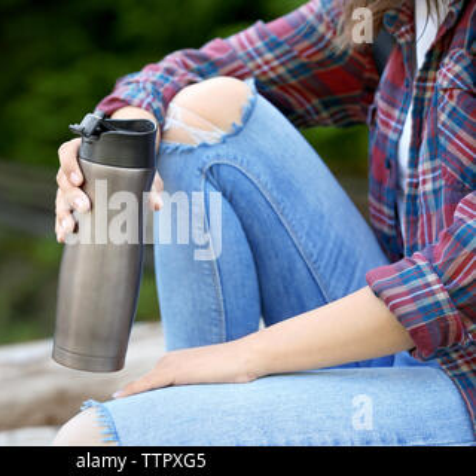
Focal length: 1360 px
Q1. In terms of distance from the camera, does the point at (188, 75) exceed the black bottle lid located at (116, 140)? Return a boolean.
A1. true

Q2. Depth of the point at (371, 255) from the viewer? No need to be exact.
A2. 132 centimetres

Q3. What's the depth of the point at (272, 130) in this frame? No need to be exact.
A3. 132 centimetres

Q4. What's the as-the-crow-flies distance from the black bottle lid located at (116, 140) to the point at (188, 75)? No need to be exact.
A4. 27 centimetres

